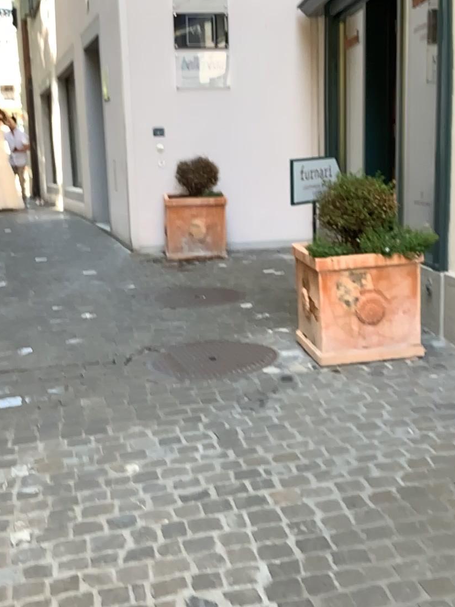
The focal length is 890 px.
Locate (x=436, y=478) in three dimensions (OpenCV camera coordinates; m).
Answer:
(0.75, 0.63, 3.14)

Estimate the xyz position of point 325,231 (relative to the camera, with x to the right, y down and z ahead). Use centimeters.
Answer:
(51, -37, 461)

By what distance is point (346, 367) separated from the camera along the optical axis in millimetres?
4473

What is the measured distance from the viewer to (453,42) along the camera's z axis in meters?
4.56

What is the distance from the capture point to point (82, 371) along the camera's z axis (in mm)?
4663

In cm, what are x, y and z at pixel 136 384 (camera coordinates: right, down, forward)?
(-45, 40, 441)

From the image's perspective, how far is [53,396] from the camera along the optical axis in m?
4.28

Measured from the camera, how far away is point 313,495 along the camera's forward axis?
306 cm

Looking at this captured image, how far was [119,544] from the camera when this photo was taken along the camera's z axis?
280cm

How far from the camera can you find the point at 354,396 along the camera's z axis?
160 inches

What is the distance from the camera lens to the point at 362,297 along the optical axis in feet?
14.4

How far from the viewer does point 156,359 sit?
4.81 meters

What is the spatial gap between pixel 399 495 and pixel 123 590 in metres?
1.03
